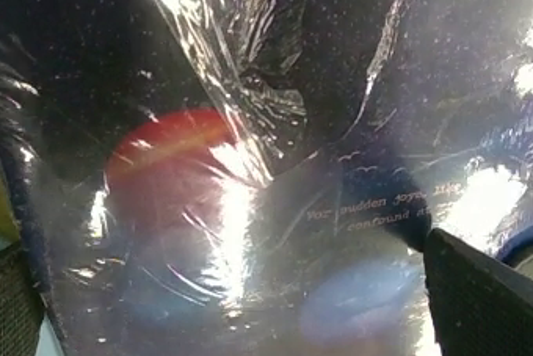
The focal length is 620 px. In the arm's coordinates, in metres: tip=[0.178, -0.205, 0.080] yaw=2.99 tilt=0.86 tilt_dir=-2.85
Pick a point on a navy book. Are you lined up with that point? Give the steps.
Navy book: at (248, 94)
Going straight down, the gripper lands at: (234, 236)
Offset right in the picture: about -0.012 m, after correcting for the viewing angle (in raw pixels, the point is right of the landing spot)
Offset up in the picture: about 0.048 m
Picture right, in the arm's axes = (cos(yaw), sin(yaw)) = (cos(2.99), sin(2.99)) = (-0.989, 0.151)
Picture up, in the arm's axes = (-sin(yaw), cos(yaw)) = (-0.151, -0.989)
Move = offset right * picture right + offset up * picture up = -0.012 * (-0.989, 0.151) + 0.048 * (-0.151, -0.989) = (0.005, -0.049) m
Target = tip + move = (0.178, -0.205) + (0.005, -0.049) = (0.183, -0.254) m
Length of the move = sqrt(0.005^2 + (-0.049)^2) = 0.049 m
Lined up (within 0.02 m)? 0.049 >= 0.02, so no
